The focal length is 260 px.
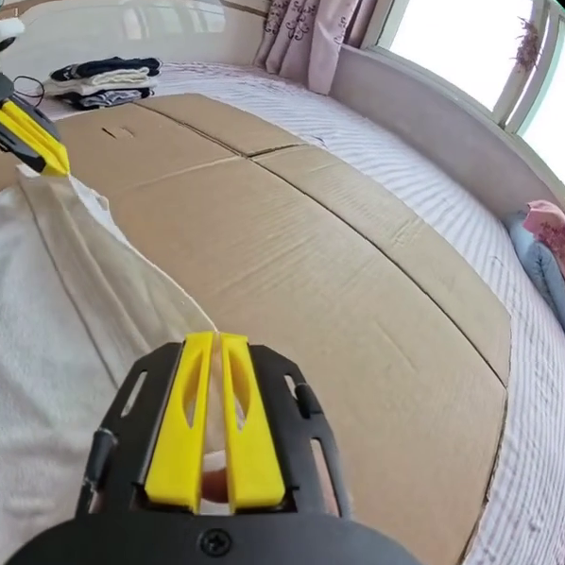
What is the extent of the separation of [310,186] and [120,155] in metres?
0.461

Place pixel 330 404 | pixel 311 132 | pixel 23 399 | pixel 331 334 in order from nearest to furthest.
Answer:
pixel 23 399 → pixel 330 404 → pixel 331 334 → pixel 311 132

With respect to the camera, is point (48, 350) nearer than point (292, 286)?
Yes

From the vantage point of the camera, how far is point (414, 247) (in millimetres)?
643

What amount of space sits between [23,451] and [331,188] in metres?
0.775

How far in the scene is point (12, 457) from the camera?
4.80 inches

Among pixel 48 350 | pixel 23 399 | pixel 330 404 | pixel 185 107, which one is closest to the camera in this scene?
pixel 23 399

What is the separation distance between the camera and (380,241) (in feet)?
1.937

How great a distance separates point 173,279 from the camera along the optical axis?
1.105 ft

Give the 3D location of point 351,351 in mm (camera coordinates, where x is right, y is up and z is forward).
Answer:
(101, -93, 364)

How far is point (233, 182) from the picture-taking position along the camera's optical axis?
1.816 feet

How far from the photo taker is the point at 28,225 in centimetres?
29.5

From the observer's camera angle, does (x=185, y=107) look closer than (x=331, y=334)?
No

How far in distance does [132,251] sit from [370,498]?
0.450 meters

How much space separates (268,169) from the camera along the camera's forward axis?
64.8 cm

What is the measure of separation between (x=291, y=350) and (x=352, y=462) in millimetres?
158

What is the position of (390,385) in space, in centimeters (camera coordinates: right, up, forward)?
(16.2, -13.7, 35.3)

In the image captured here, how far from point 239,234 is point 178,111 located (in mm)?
704

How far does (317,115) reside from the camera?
4.497 ft

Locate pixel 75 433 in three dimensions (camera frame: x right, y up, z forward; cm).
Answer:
(-19.3, -13.8, 16.7)

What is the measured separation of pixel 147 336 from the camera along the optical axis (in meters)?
0.261

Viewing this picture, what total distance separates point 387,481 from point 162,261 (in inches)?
16.66

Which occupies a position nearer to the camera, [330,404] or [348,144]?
[330,404]
